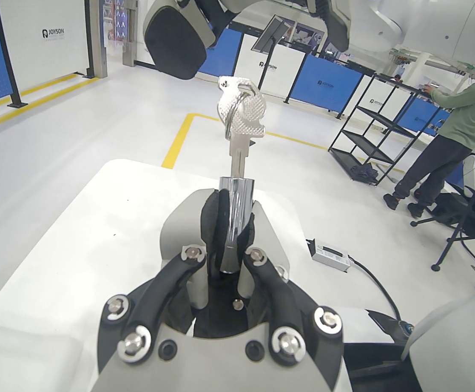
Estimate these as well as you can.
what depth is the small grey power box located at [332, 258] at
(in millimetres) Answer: about 1348 mm
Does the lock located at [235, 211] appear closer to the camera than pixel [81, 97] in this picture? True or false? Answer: true
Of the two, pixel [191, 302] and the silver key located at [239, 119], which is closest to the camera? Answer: pixel [191, 302]
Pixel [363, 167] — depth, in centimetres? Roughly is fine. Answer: about 281 cm
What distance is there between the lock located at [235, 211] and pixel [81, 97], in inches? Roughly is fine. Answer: about 129 in
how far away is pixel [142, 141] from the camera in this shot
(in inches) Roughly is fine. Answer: about 78 in
